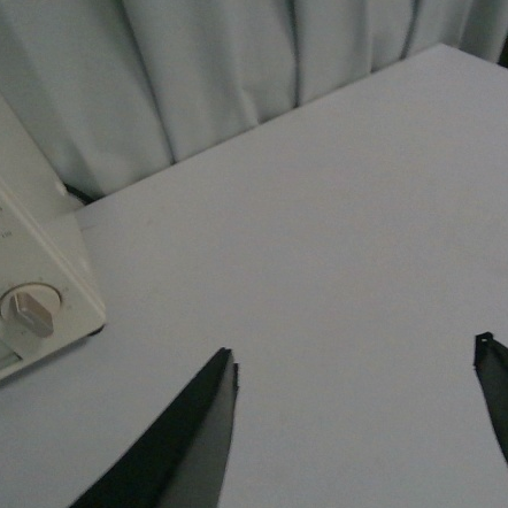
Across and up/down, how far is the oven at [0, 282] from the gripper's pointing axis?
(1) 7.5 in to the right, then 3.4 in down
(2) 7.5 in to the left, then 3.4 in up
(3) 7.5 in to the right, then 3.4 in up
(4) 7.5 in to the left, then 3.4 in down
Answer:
4
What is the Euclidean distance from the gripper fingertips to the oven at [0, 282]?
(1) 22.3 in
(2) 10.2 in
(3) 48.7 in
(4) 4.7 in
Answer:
2
